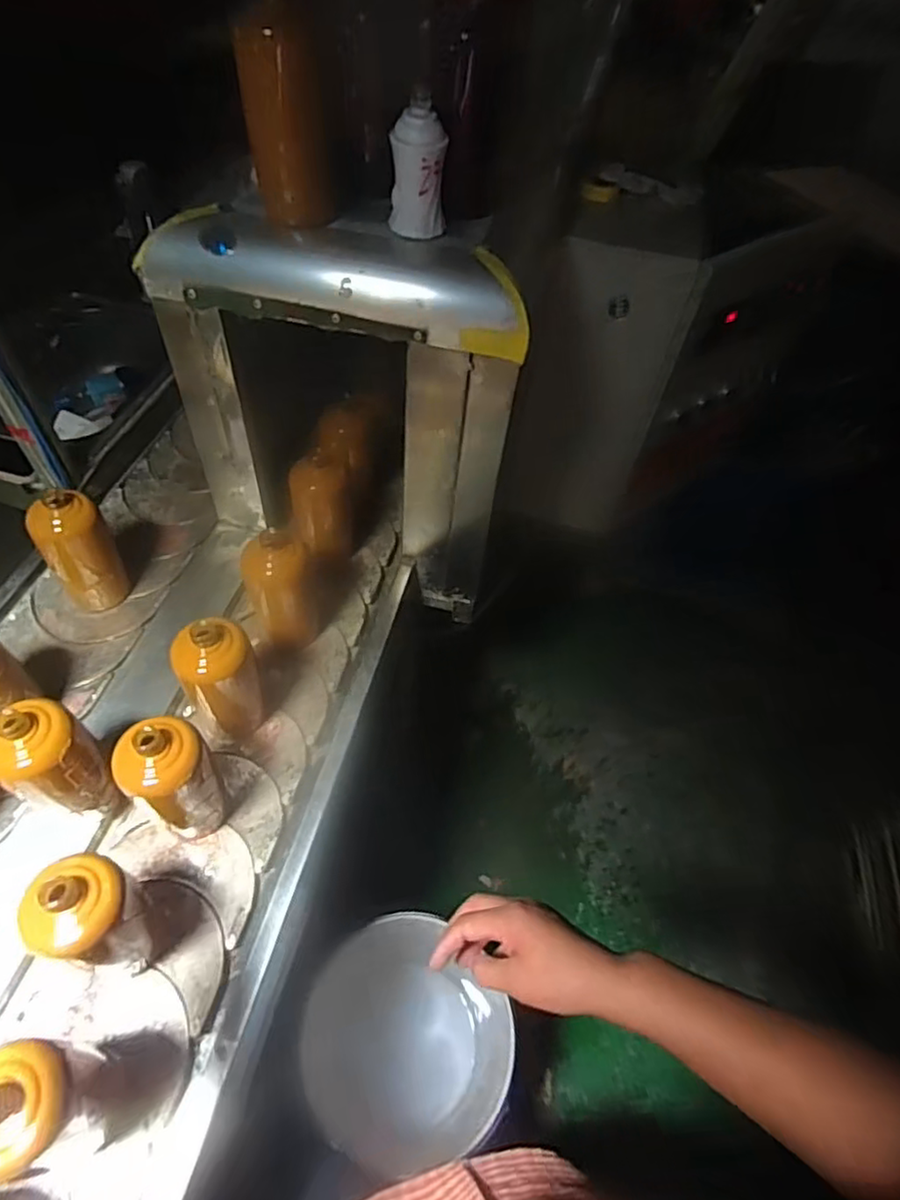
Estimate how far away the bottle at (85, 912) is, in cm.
58.4
